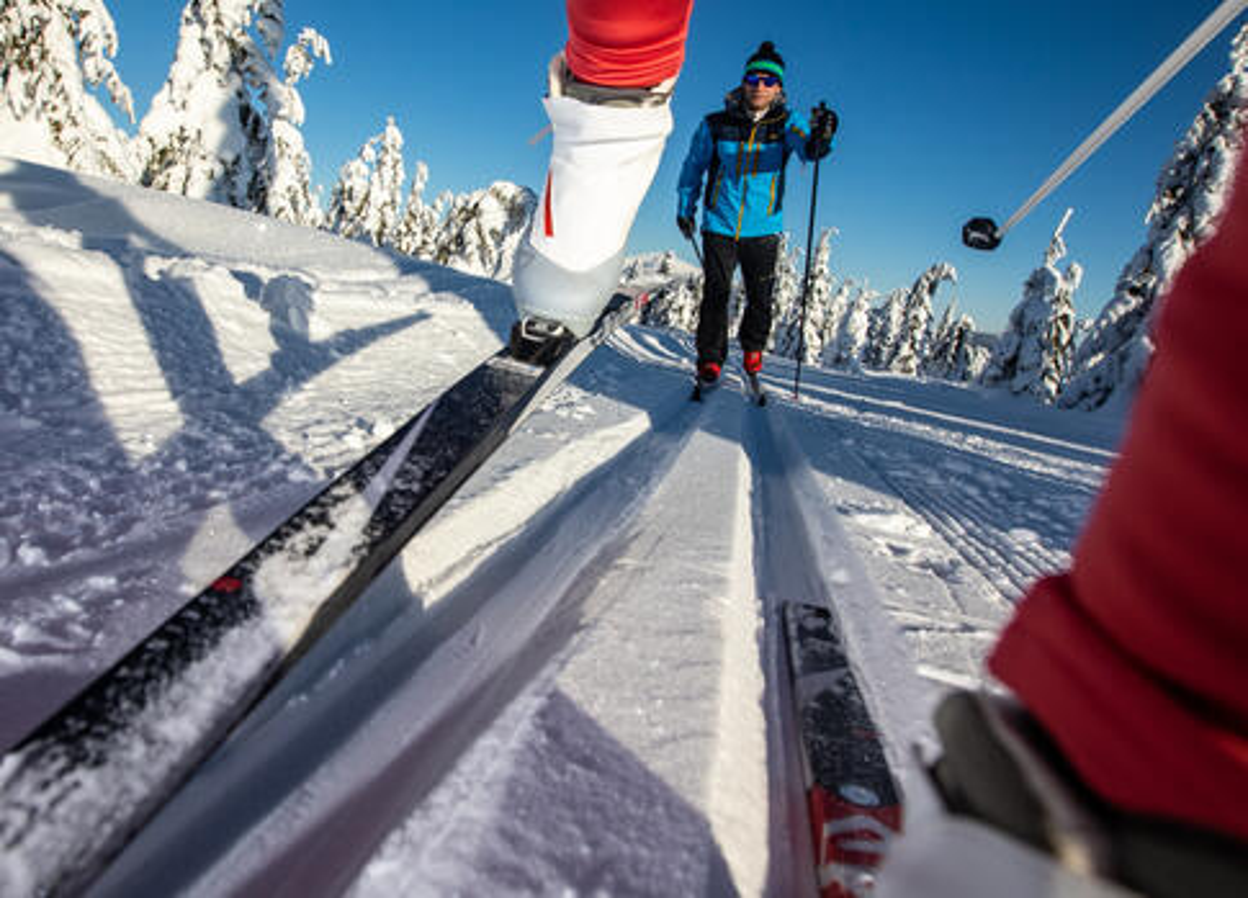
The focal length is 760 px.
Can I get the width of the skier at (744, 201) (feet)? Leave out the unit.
1.7

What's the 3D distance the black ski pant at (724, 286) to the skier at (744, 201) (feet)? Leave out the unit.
1.5

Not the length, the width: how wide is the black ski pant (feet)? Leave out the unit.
1.1

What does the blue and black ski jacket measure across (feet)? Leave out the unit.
1.6

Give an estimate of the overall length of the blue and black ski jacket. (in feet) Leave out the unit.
2.4

